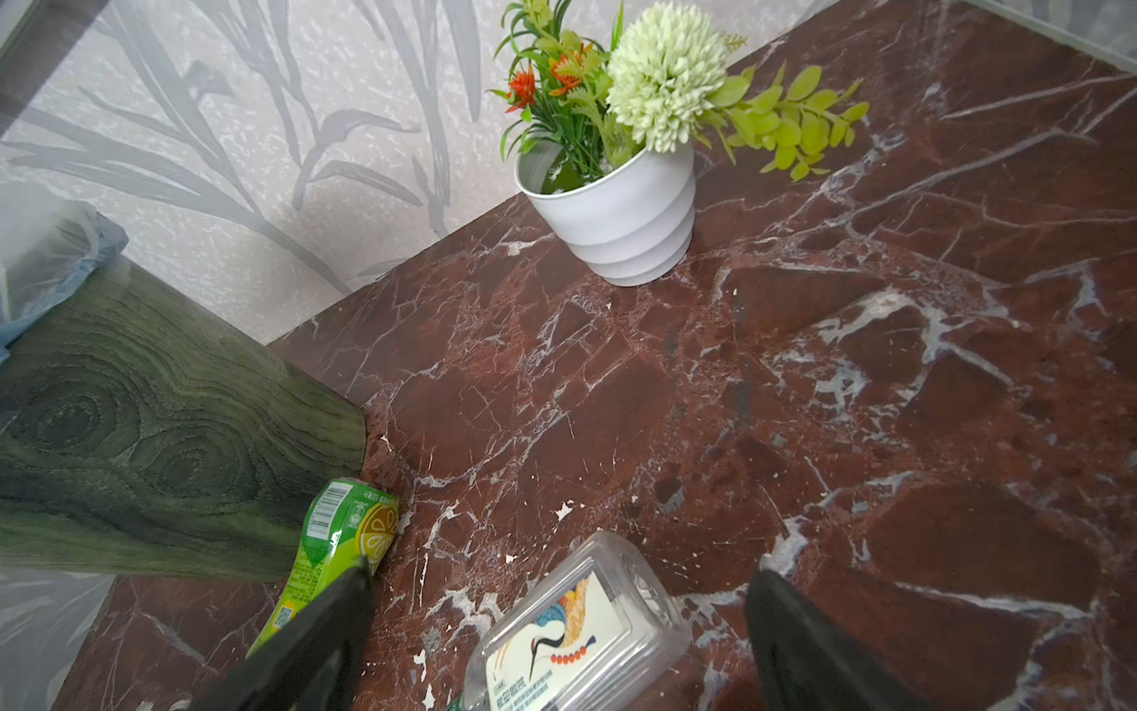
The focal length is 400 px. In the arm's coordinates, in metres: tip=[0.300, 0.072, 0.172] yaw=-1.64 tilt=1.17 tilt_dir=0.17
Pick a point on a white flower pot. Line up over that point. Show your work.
White flower pot: at (622, 220)
Spot straight below the gripper: (702, 636)
Gap right in the picture ≈ 0.013 m (measured in the arm's xy plane; from this camera angle, the point appears left of the landing spot)
Gap up in the picture ≈ 0.217 m
Picture right, in the arm's axes = (cos(yaw), sin(yaw)) = (cos(-1.64), sin(-1.64)) = (-0.069, -0.998)
Picture up, in the arm's axes = (-sin(yaw), cos(yaw)) = (0.998, -0.069)
Move = gap right × picture right + gap up × picture up = 0.013 × (-0.069, -0.998) + 0.217 × (0.998, -0.069) = (0.216, -0.028) m
Goal = tip + move = (0.300, 0.072) + (0.216, -0.028) = (0.516, 0.044) m
Distance to move = √(0.216² + (-0.028)²) = 0.218 m
Already lined up (within 0.02 m)? 0.218 ≥ 0.02, so no
